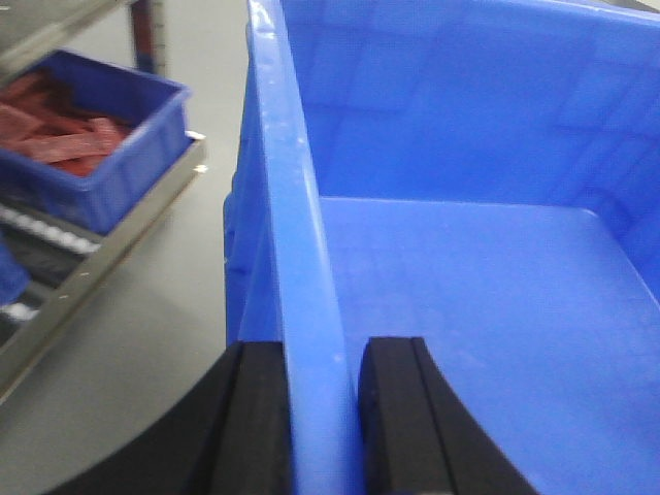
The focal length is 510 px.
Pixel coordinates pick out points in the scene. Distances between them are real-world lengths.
the spot at pixel <113, 72> distance from the spot at pixel <119, 397>:
70.7 centimetres
the bin at <465, 290>–the spot at pixel <342, 66> distance:
17.4 centimetres
the spot at pixel <128, 473> vs the bin at <465, 290> closest:
The spot at pixel <128, 473>
the spot at pixel <113, 72> observed depth:
115.4 centimetres
the spot at pixel <119, 397> compared to the spot at pixel <342, 66>, nearer:
The spot at pixel <342, 66>
depth of the spot at pixel <139, 299>:
121.8 centimetres
